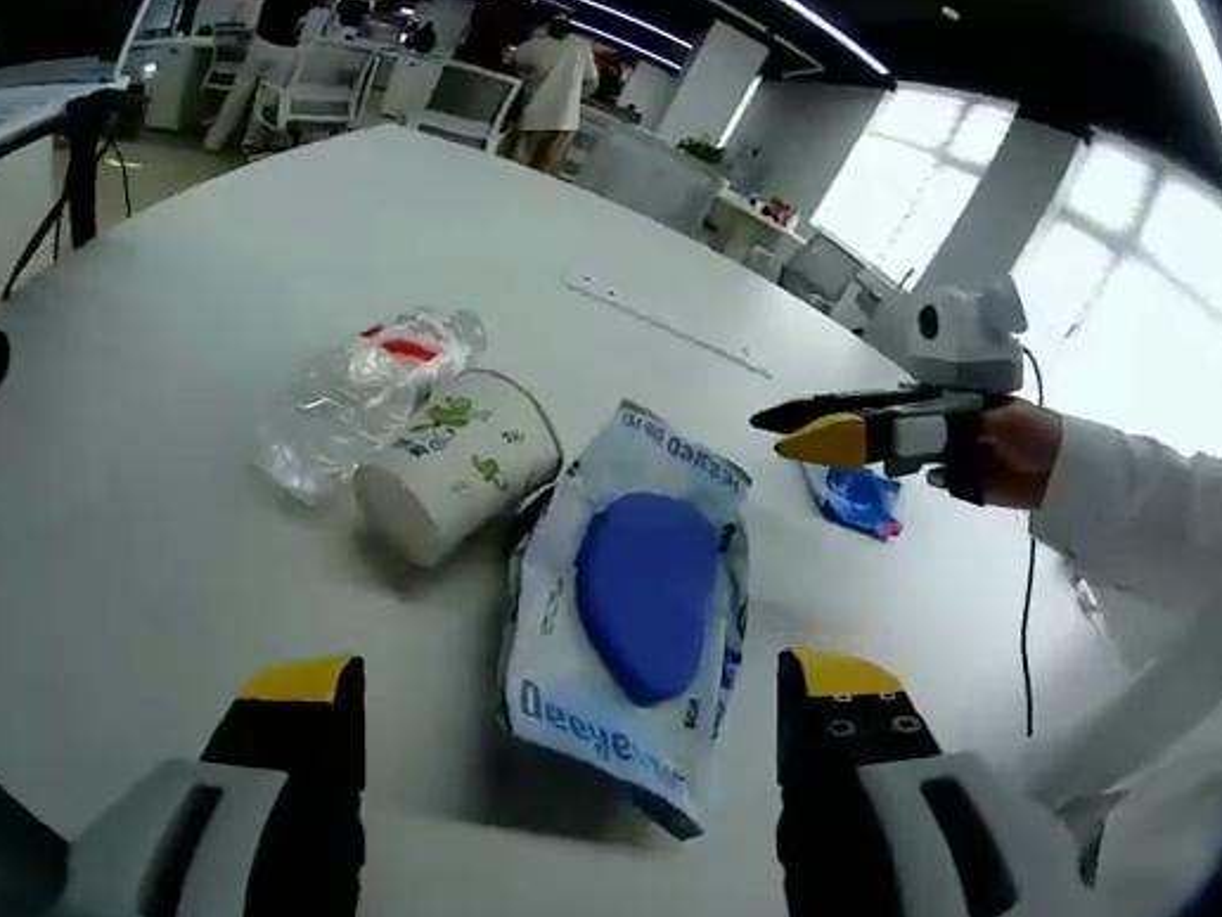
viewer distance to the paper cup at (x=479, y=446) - 8.3 in
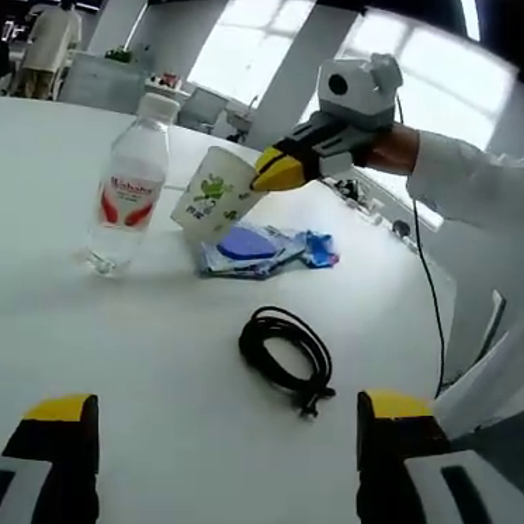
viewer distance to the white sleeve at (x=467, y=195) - 10.3 in
